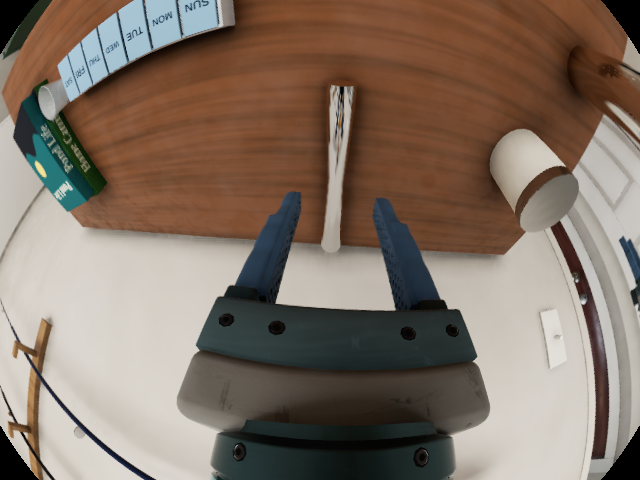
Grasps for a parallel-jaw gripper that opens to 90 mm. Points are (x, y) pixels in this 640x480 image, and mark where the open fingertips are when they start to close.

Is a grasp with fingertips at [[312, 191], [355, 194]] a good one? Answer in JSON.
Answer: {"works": true}

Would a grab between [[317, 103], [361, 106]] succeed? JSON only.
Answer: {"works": false, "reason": "off_balance"}

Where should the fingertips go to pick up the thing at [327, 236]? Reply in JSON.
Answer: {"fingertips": [[317, 180], [354, 182]]}

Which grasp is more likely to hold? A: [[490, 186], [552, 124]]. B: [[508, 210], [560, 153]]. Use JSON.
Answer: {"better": "B", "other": "slips"}

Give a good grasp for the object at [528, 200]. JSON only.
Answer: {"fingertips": [[508, 209], [563, 158]]}

